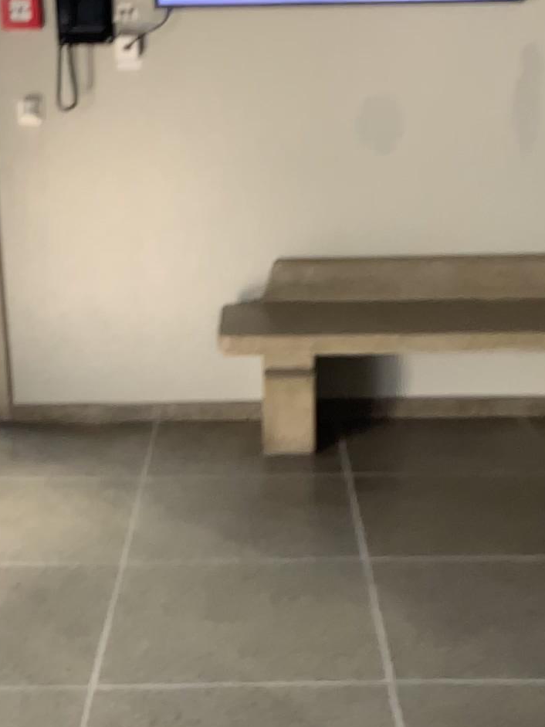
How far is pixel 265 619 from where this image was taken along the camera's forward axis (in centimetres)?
312

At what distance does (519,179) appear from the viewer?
4.53 m

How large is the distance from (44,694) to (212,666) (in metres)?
0.40

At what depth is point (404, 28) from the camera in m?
4.38

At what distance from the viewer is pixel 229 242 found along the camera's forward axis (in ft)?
15.0

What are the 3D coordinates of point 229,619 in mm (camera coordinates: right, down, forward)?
(-107, 646, 3118)

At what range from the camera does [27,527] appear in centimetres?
368

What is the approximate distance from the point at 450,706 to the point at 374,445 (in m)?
1.74

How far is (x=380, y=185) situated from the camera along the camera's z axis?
4.53m

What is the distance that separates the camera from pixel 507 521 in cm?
373

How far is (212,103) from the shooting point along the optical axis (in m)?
4.45

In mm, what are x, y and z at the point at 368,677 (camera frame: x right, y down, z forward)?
(222, 722, 2842)

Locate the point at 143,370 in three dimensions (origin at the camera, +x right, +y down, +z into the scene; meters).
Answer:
(-0.49, 0.03, 4.72)

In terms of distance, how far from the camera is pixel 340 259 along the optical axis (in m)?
4.59
